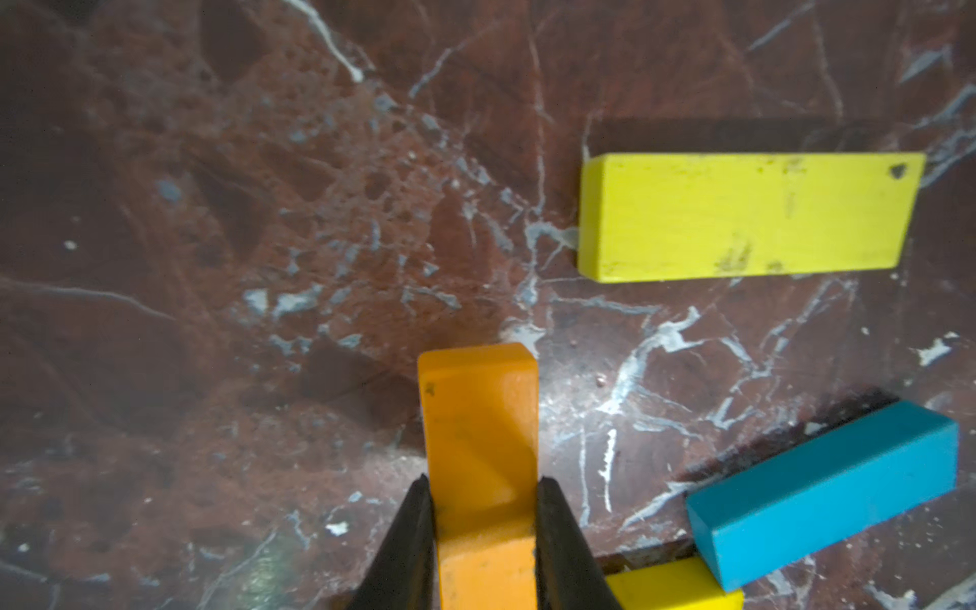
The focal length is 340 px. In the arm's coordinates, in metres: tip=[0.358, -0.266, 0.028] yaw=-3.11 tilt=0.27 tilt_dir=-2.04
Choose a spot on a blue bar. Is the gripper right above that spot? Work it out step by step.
Blue bar: at (879, 464)
Where the gripper would land: (486, 496)
Offset right in the picture ~ 0.133 m
Offset up in the picture ~ -0.005 m (measured parallel to the ground, though from here the point appears above the landing spot)
Picture right, in the arm's axes = (cos(yaw), sin(yaw)) = (cos(-3.11), sin(-3.11)) = (-1.000, -0.032)
Picture up, in the arm's axes = (-sin(yaw), cos(yaw)) = (0.032, -1.000)
Move = offset right * picture right + offset up * picture up = 0.133 * (-1.000, -0.032) + (-0.005) * (0.032, -1.000) = (-0.133, 0.001) m
Target = tip + move = (0.358, -0.266) + (-0.133, 0.001) = (0.225, -0.265) m
Distance to move = sqrt((-0.133)**2 + 0.001**2) = 0.133 m
Lined up (within 0.02 m)? 0.133 >= 0.02, so no
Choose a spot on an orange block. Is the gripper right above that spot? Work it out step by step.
Orange block: at (479, 384)
Where the gripper would land: (486, 496)
Offset right in the picture ~ -0.002 m
Offset up in the picture ~ 0.035 m
Picture right, in the arm's axes = (cos(yaw), sin(yaw)) = (cos(-3.11), sin(-3.11)) = (-1.000, -0.032)
Picture up, in the arm's axes = (-sin(yaw), cos(yaw)) = (0.032, -1.000)
Move = offset right * picture right + offset up * picture up = -0.002 * (-1.000, -0.032) + 0.035 * (0.032, -1.000) = (0.003, -0.035) m
Target = tip + move = (0.358, -0.266) + (0.003, -0.035) = (0.361, -0.301) m
Distance to move = sqrt(0.003**2 + (-0.035)**2) = 0.035 m
Lined up (within 0.02 m)? 0.035 >= 0.02, so no
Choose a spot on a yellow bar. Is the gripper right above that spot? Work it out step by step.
Yellow bar: at (679, 217)
Where the gripper would land: (486, 496)
Offset right in the picture ~ 0.049 m
Offset up in the picture ~ 0.071 m
Picture right, in the arm's axes = (cos(yaw), sin(yaw)) = (cos(-3.11), sin(-3.11)) = (-1.000, -0.032)
Picture up, in the arm's axes = (-sin(yaw), cos(yaw)) = (0.032, -1.000)
Move = offset right * picture right + offset up * picture up = 0.049 * (-1.000, -0.032) + 0.071 * (0.032, -1.000) = (-0.047, -0.073) m
Target = tip + move = (0.358, -0.266) + (-0.047, -0.073) = (0.311, -0.339) m
Distance to move = sqrt((-0.047)**2 + (-0.073)**2) = 0.087 m
Lined up (within 0.02 m)? 0.087 >= 0.02, so no
